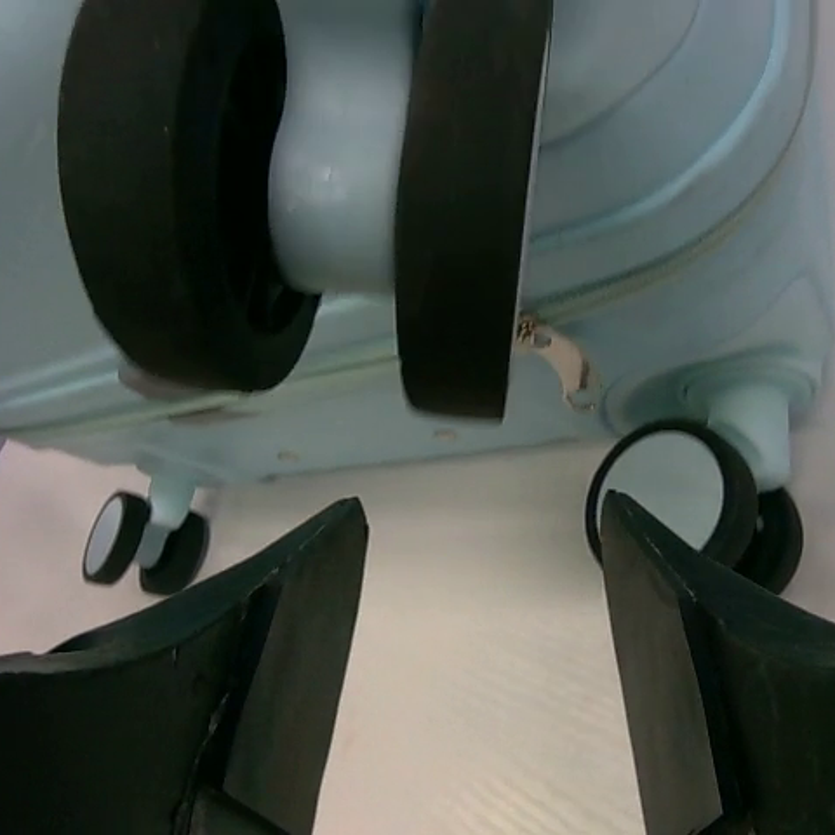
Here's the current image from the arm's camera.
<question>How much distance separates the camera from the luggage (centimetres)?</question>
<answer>About 18.9 cm</answer>
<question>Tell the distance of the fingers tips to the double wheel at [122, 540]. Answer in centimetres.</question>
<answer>About 34.6 cm</answer>
